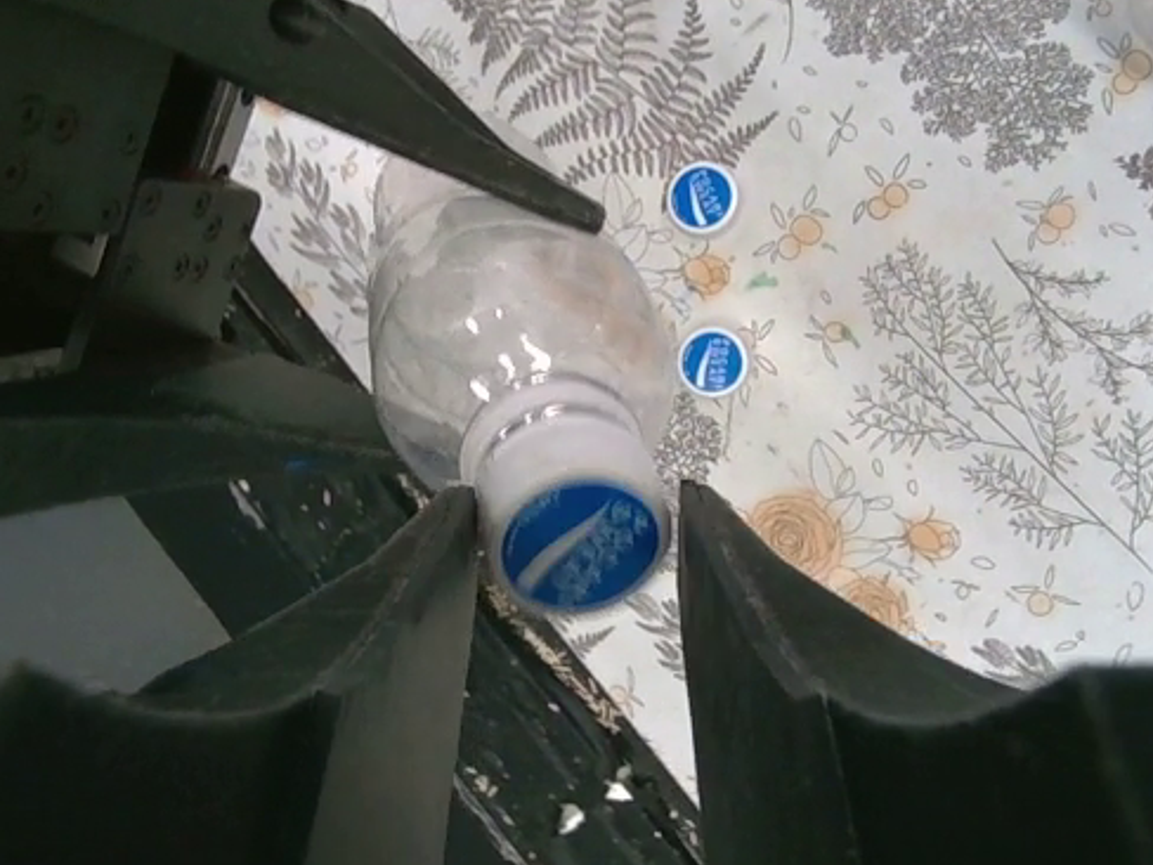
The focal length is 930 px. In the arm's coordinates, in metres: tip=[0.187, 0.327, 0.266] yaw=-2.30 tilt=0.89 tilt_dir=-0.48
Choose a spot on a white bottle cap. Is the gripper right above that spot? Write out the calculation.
White bottle cap: at (556, 459)
Going straight down, the gripper lands at: (578, 505)
Error right in the image ~ 0.000 m
Error up in the image ~ 0.009 m
Image right, in the arm's axes = (cos(yaw), sin(yaw)) = (cos(-2.30), sin(-2.30)) = (-0.666, -0.746)
Image up, in the arm's axes = (-sin(yaw), cos(yaw)) = (0.746, -0.666)
Move = error right * image right + error up * image up = 0.000 * (-0.666, -0.746) + 0.009 * (0.746, -0.666) = (0.007, -0.006) m
Target = tip + move = (0.187, 0.327) + (0.007, -0.006) = (0.194, 0.321) m
Distance to move = sqrt(0.007**2 + (-0.006)**2) = 0.009 m
Lined up (within 0.02 m)? 0.009 < 0.02, so yes
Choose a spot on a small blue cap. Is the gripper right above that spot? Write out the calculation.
Small blue cap: at (705, 192)
Going straight down, the gripper lands at: (578, 505)
Error right in the image ~ -0.021 m (as if seen from straight overhead; perspective puts the point's pixel right of the landing spot)
Error up in the image ~ 0.094 m
Image right, in the arm's axes = (cos(yaw), sin(yaw)) = (cos(-2.30), sin(-2.30)) = (-0.666, -0.746)
Image up, in the arm's axes = (-sin(yaw), cos(yaw)) = (0.746, -0.666)
Move = error right * image right + error up * image up = -0.021 * (-0.666, -0.746) + 0.094 * (0.746, -0.666) = (0.084, -0.047) m
Target = tip + move = (0.187, 0.327) + (0.084, -0.047) = (0.271, 0.280) m
Distance to move = sqrt(0.084**2 + (-0.047)**2) = 0.096 m
Lined up (within 0.02 m)? 0.096 >= 0.02, so no
